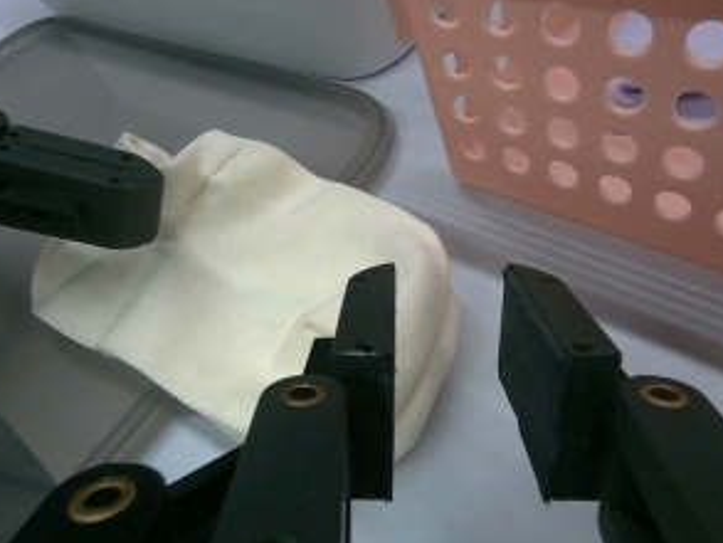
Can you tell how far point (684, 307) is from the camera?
13.8 cm.
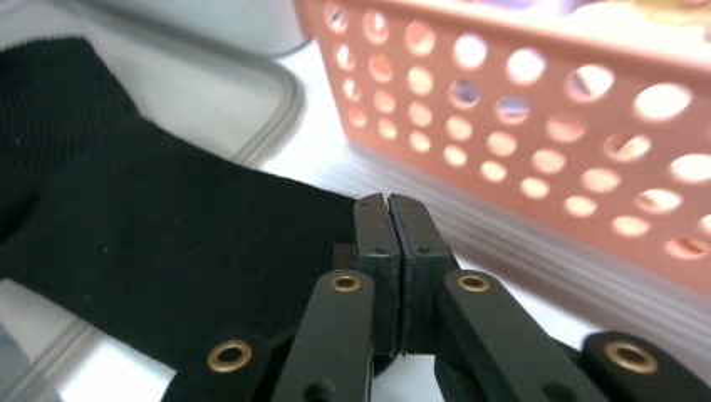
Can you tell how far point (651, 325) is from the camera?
11.8 cm.
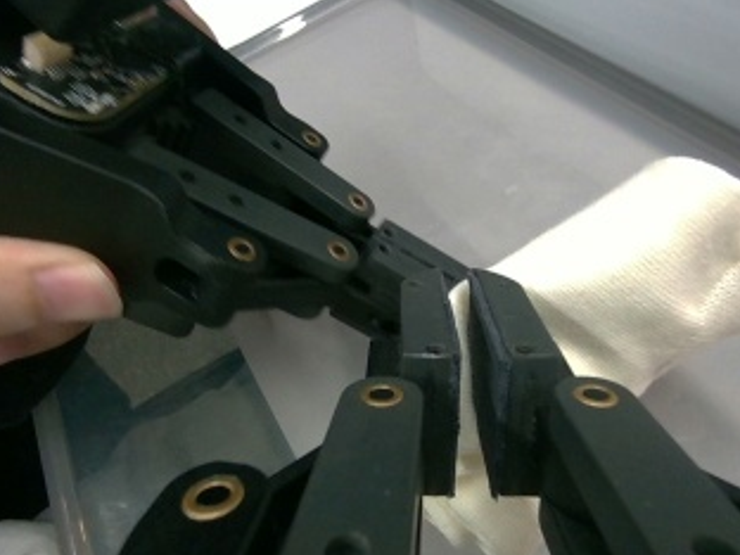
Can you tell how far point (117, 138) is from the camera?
10.4 cm.
